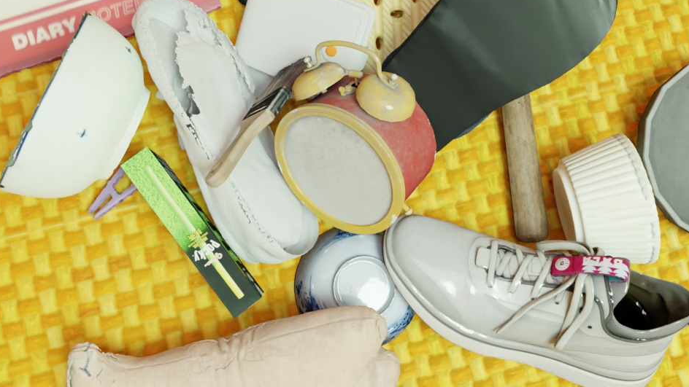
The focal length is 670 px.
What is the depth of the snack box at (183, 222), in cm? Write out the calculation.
Endpoints: (135, 155), (250, 307)
True size ≈ 15.8 cm
Size in pixels = √((250 − 135)² + (307 − 155)²) = 191 px
Distance from the camera = focal length × true size / size in pixels = 670 × 15.8 / 191 = 55.4 cm
